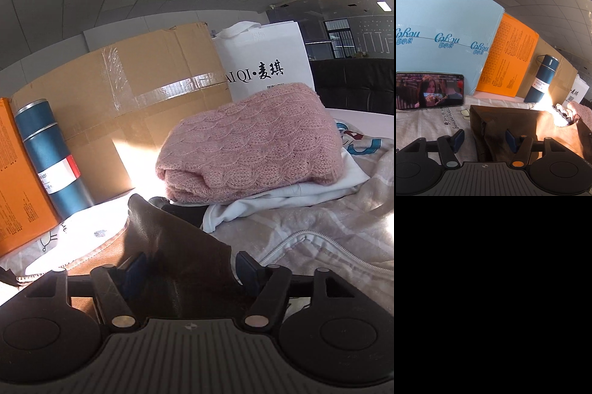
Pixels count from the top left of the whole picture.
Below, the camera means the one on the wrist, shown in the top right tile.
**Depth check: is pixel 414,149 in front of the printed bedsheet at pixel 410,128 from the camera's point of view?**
Yes

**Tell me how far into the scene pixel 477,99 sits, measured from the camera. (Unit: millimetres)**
291 millimetres

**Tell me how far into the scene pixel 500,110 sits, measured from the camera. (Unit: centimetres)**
18.3 centimetres

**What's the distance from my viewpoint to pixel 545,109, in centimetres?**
42.0 centimetres

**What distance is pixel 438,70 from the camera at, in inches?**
8.6 inches

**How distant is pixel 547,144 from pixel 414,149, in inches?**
4.5 inches

